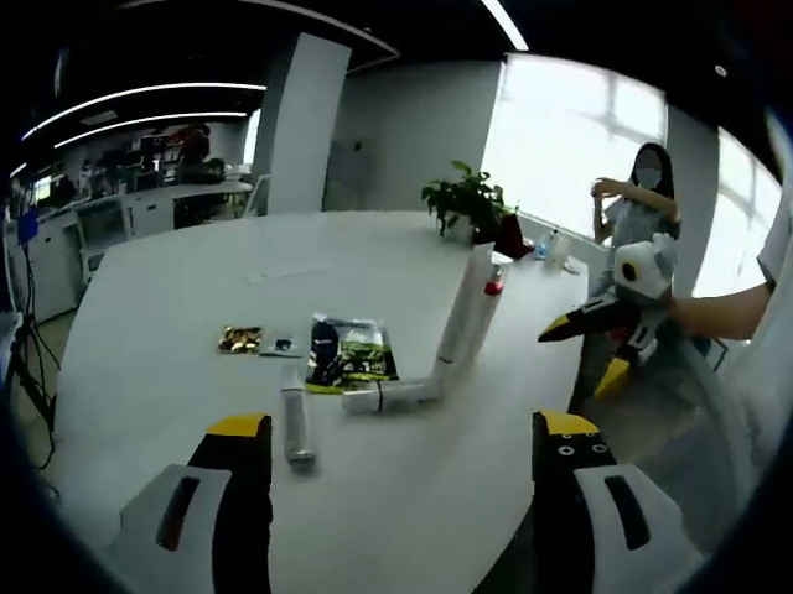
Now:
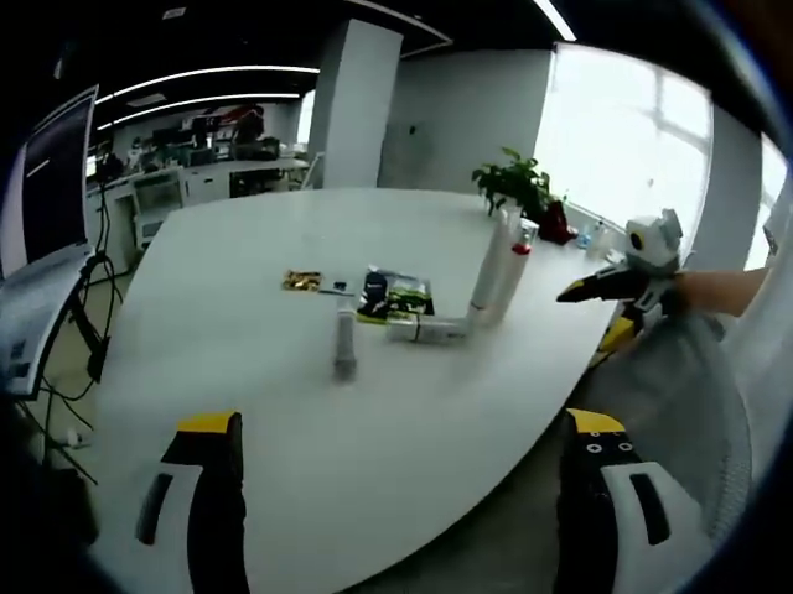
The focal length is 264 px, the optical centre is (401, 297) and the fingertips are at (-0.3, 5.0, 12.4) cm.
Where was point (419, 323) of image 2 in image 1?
[381, 391]
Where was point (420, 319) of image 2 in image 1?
[382, 386]
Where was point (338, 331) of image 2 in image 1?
[287, 415]
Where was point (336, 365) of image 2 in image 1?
[290, 462]
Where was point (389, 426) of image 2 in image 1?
[365, 525]
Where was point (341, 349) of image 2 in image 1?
[292, 442]
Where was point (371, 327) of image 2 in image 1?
[324, 399]
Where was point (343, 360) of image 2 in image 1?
[298, 457]
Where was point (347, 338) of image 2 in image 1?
[299, 426]
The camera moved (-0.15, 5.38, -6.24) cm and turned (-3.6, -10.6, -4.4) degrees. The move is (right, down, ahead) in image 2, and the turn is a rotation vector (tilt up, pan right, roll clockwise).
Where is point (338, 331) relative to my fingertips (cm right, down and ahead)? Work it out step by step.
In image 1: (287, 415)
Lens distortion: too large to triangulate
Estimated depth ≈ 30.4 cm
Right of the camera ≈ -7.5 cm
Down from the camera ≈ 4.0 cm
From the fingertips = (right, down, depth) - fingertips = (-7.5, 4.0, 30.4) - (-0.3, 5.0, 12.4) = (-7.2, -1.0, 18.0) cm
Is that point where the fingertips would close? no
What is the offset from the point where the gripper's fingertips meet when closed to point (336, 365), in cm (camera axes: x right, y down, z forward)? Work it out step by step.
In image 1: (290, 462)
Lens distortion: too large to triangulate
Estimated depth ≈ 26.8 cm
Right of the camera ≈ -7.0 cm
Down from the camera ≈ 7.3 cm
From the fingertips = (right, down, depth) - fingertips = (-7.0, 7.3, 26.8) - (-0.3, 5.0, 12.4) = (-6.7, 2.3, 14.4) cm
Is that point where the fingertips would close? no
